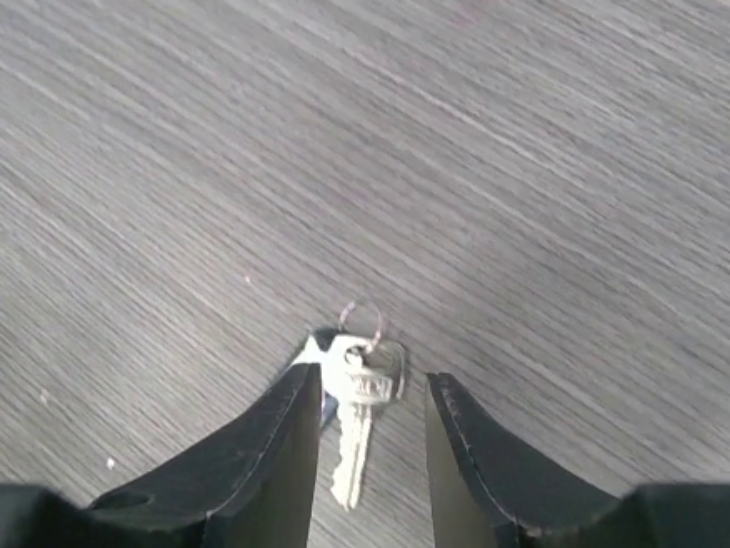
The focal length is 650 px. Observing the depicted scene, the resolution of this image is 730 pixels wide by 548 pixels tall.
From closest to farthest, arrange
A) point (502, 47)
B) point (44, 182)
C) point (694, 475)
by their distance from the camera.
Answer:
point (694, 475), point (502, 47), point (44, 182)

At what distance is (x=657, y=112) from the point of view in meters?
0.191

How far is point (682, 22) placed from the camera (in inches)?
7.60

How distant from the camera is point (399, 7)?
0.215 m

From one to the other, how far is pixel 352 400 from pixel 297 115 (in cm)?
9.5

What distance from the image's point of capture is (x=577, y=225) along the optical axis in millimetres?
192

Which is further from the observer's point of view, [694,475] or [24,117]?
[24,117]

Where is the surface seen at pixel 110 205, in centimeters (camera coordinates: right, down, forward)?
(-8.8, -2.4, 23.0)

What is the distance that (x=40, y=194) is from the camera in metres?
0.238

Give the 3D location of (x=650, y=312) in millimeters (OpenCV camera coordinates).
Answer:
(82, 11, 184)

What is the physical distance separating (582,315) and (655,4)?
9.6cm

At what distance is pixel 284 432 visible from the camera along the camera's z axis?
0.338 feet

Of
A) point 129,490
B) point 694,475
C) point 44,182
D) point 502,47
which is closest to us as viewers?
point 129,490

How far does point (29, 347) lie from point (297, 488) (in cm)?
16.1

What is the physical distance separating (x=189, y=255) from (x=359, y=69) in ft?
0.273

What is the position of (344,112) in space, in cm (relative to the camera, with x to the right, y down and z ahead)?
(-0.7, -5.2, 21.5)

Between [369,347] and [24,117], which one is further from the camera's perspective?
[24,117]

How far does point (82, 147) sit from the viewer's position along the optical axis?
23.6 cm

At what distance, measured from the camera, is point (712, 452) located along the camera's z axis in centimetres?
17.6

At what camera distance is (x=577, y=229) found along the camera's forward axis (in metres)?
0.192

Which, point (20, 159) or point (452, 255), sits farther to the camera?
point (20, 159)

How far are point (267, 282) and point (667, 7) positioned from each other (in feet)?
0.484

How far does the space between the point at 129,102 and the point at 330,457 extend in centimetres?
14.2
